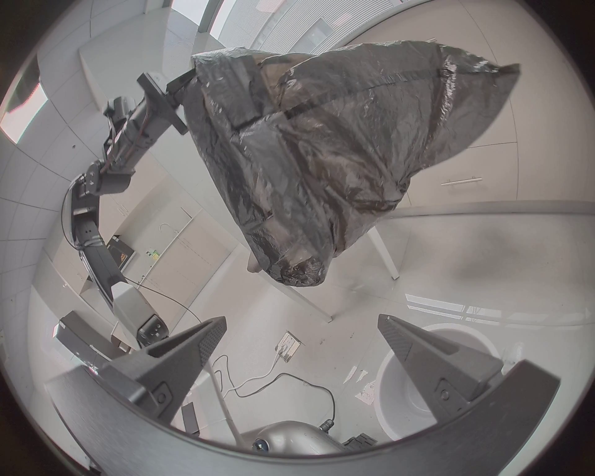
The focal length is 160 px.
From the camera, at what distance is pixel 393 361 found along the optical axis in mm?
236
